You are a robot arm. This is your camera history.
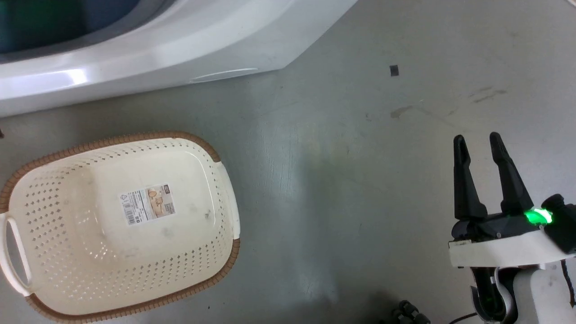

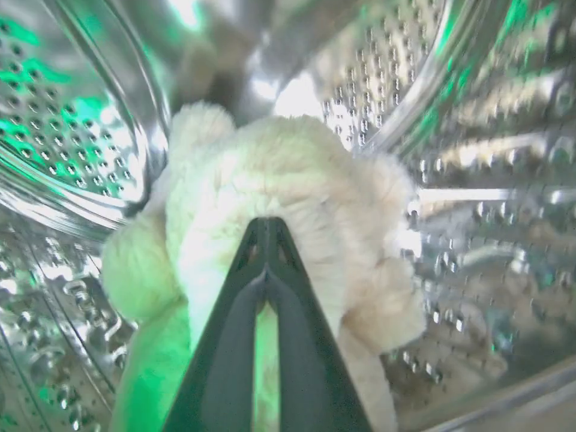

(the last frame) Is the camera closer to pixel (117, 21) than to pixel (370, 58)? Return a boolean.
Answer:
true
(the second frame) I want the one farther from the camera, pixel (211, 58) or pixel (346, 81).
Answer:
pixel (346, 81)
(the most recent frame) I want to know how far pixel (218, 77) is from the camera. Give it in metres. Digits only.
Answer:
0.274
